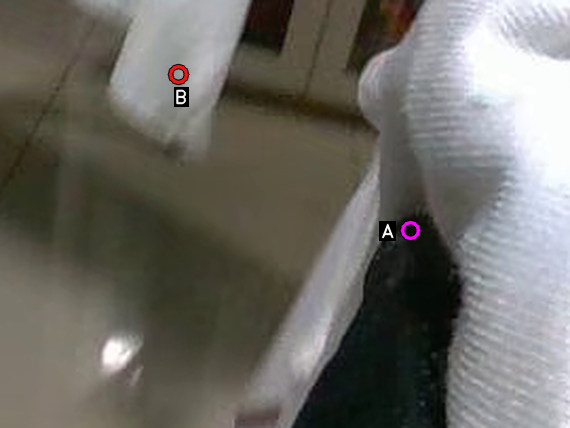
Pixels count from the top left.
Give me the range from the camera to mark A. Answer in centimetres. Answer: 7.7
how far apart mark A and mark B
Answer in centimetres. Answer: 47.4
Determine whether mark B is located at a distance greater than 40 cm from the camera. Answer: Yes
